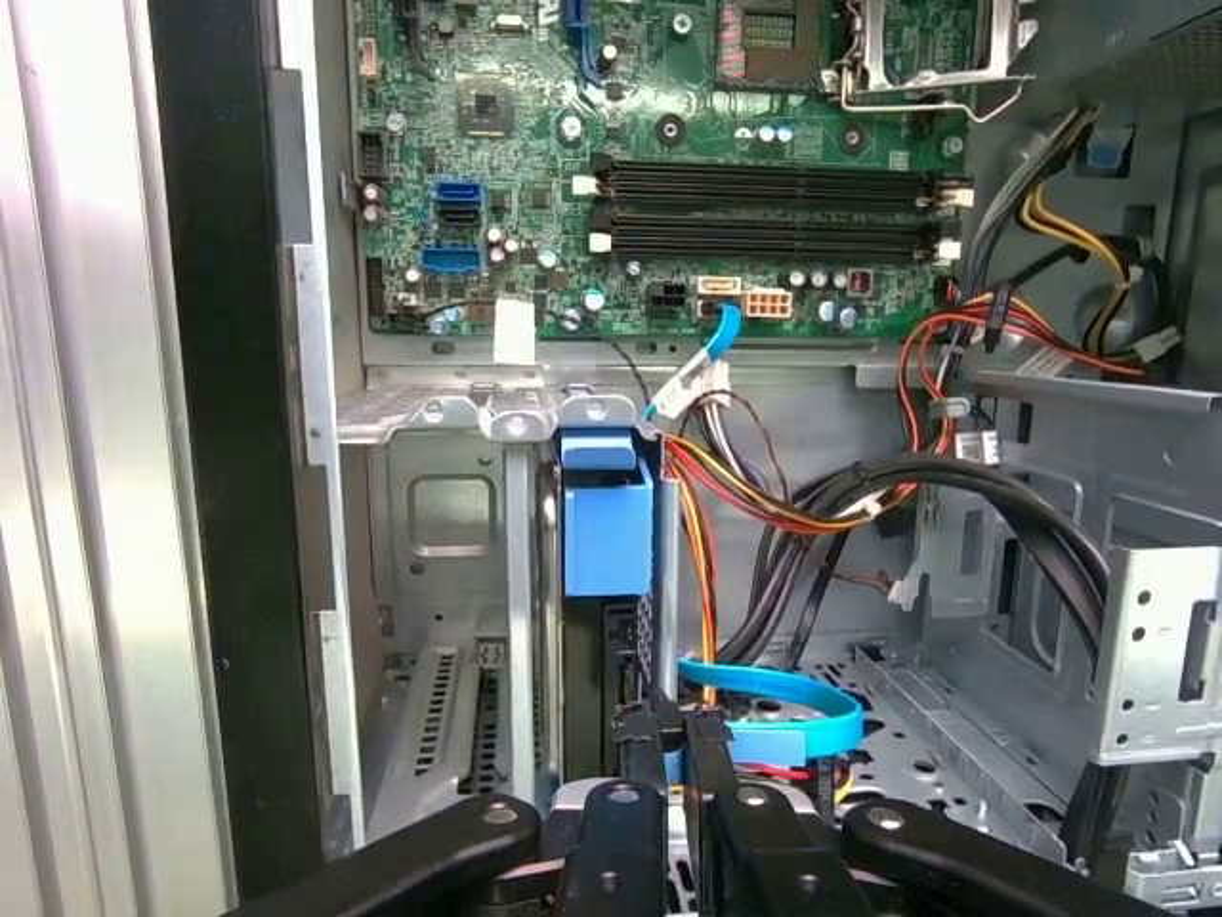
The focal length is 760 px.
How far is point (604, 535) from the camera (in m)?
0.182
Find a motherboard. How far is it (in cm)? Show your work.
Position in the image: (631, 167)
Endpoints: (356, 169), (961, 169)
Apparent size = 961 - 356 = 605 px
Actual size ~ 25.0 cm
Depth = focal length * actual size / apparent size = 760 * 25.0 / 605 = 31.4 cm
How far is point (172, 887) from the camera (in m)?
0.359
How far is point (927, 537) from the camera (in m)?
0.304
